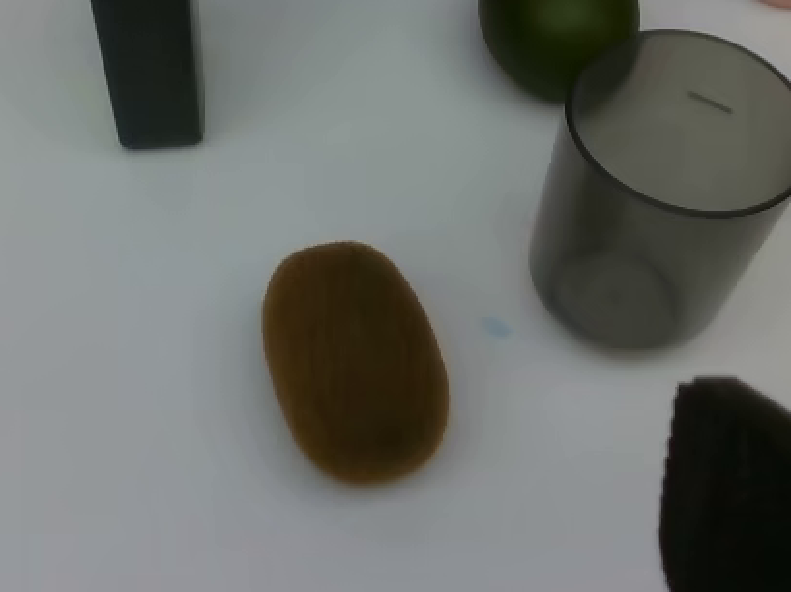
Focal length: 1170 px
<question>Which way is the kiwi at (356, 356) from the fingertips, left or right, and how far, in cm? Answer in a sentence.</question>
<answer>To line the gripper up with the kiwi at (356, 356), it needs to move 3 cm to the right.</answer>
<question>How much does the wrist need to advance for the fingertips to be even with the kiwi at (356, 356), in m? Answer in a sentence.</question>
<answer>The gripper's remaining advance to be level with the kiwi at (356, 356) is 0.21 m.</answer>
